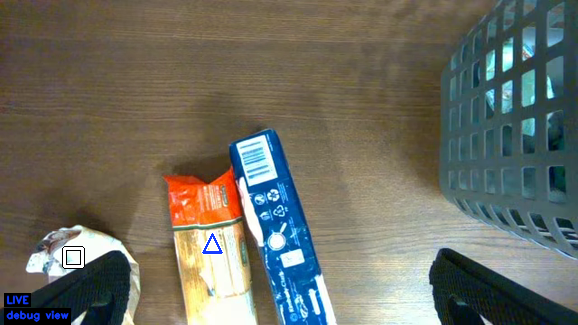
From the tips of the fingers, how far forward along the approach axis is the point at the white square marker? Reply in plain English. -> The fingertips would draw level with the point at the white square marker after a forward move of 16.3 centimeters.
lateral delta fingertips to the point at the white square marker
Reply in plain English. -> The TCP must translate sideways to align with the point at the white square marker, by 23.1 centimeters left.
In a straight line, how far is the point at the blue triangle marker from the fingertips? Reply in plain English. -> Straight-line range from the fingertips to the point at the blue triangle marker: 25.1 centimeters.
